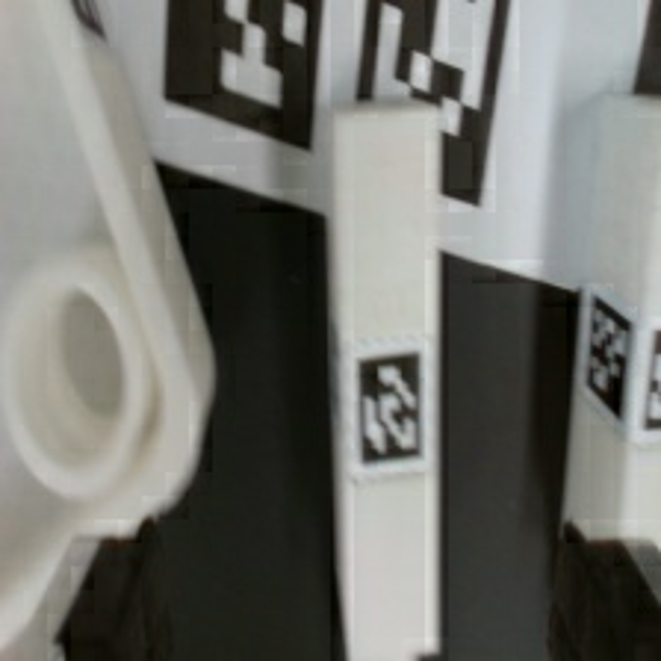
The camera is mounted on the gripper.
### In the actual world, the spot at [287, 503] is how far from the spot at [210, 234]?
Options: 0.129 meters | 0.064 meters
0.064 meters

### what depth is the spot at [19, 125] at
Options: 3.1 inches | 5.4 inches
5.4 inches

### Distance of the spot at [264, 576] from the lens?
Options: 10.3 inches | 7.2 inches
7.2 inches

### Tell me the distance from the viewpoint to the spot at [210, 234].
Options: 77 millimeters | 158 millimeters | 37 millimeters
158 millimeters

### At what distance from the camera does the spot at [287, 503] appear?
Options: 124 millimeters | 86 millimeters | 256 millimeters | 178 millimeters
178 millimeters

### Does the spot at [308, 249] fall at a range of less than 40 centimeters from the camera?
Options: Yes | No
Yes

